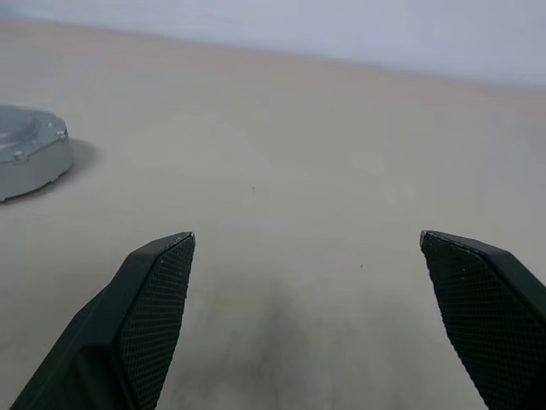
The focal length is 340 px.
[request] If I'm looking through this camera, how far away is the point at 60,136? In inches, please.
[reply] 8.1
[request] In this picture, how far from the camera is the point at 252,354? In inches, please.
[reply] 5.4
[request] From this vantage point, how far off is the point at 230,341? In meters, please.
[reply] 0.140
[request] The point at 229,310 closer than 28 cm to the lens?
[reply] yep
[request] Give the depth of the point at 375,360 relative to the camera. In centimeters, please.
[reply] 13.6
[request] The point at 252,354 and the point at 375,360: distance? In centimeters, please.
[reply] 5.0
